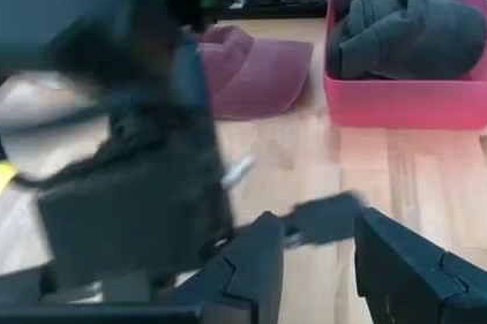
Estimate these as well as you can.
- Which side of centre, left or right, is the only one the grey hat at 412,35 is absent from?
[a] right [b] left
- b
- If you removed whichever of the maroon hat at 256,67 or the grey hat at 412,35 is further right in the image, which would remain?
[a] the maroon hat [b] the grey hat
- a
